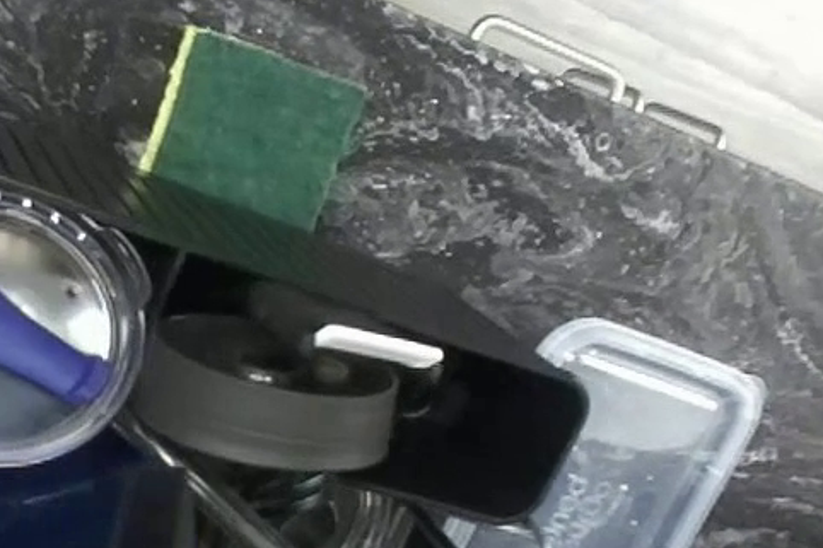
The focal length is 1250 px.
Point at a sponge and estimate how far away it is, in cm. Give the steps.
Location: (250, 140)
Endpoints: (165, 96), (339, 159)
Span in pixels = sqrt((339 - 165)^2 + (159 - 96)^2) = 185 px
True span: about 8.0 cm
Depth = focal length * true span / span in pixels = 1250 * 8.0 / 185 = 54.1 cm
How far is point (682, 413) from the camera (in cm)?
69.1
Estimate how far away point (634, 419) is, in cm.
67.1
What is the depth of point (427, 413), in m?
0.452
